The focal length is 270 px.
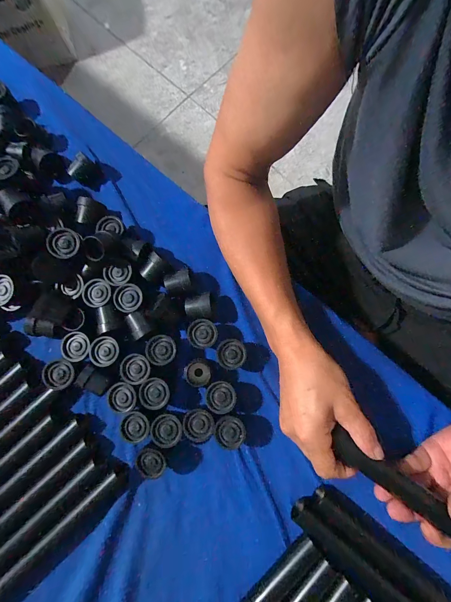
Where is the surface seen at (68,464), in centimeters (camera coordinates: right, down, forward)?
(-18.3, 19.1, 31.8)

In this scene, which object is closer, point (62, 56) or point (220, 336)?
point (220, 336)

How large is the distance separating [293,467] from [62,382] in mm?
292

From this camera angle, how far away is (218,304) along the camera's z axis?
1.186 ft

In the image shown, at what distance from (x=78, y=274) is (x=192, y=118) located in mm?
1087

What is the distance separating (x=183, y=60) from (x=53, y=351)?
1371 millimetres

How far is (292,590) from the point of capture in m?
0.290

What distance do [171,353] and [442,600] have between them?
0.395 meters

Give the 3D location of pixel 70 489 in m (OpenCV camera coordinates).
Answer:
(-0.179, 0.217, 0.314)

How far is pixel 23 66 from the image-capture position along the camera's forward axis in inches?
15.69

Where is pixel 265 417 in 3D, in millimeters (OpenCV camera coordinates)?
(50, 143, 337)

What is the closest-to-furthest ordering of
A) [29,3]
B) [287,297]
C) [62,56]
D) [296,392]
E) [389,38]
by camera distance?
[389,38], [296,392], [287,297], [29,3], [62,56]

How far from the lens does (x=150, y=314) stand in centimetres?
33.3

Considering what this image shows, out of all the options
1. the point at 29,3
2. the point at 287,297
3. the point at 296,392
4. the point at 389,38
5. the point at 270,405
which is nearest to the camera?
the point at 389,38

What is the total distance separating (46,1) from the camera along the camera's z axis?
35.63 inches

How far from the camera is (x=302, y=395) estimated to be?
263mm

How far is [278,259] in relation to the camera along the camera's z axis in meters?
0.307

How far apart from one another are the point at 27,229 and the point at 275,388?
0.365 m

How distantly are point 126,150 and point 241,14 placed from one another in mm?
1376

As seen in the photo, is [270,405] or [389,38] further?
[270,405]

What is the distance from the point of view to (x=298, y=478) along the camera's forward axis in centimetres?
32.4

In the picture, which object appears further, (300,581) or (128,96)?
(128,96)

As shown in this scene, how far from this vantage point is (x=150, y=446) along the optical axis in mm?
307
